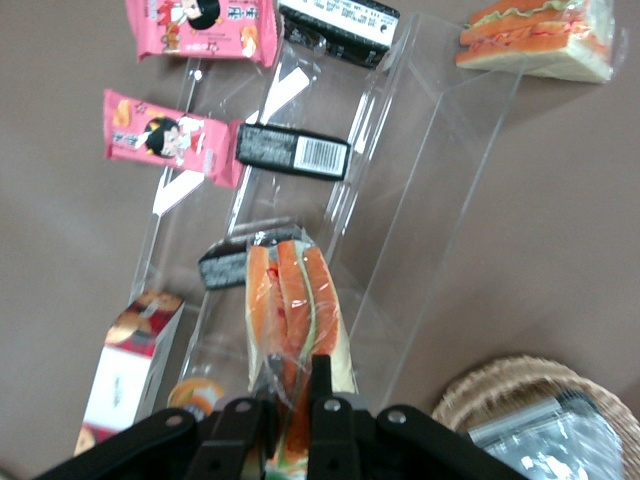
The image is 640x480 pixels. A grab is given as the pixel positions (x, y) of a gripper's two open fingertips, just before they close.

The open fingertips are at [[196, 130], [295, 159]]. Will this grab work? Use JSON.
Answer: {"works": false, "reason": "finger_hits_object"}

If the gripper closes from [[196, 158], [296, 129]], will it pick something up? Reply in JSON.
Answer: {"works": false, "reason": "finger_hits_object"}

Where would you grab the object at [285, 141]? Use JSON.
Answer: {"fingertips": [[290, 188], [301, 116]]}

